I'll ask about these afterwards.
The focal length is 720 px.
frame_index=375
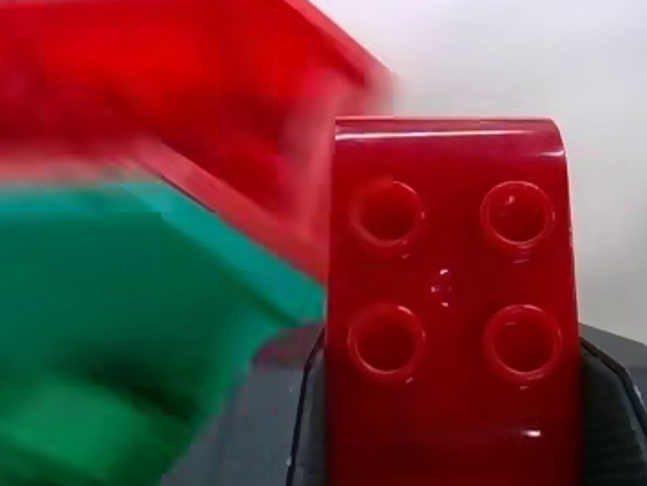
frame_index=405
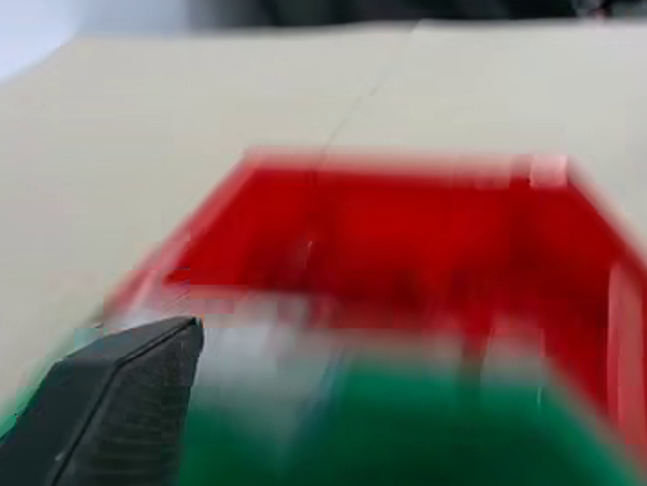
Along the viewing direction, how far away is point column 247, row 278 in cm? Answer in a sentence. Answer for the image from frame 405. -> I'd say 32.2cm.
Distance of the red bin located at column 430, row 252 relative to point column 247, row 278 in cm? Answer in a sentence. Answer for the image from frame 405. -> They're about 8.2cm apart.
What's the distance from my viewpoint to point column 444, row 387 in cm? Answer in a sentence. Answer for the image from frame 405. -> The camera is 18.7cm from point column 444, row 387.
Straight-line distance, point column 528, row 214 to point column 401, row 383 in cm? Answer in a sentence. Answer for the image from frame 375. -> It's about 2.6cm.
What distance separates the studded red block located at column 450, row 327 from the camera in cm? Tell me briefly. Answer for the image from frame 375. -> Close to 8.3cm.
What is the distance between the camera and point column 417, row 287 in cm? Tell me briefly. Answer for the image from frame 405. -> About 31.3cm.
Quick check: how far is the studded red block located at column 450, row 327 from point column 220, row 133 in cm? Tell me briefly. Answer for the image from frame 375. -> Roughly 21.8cm.
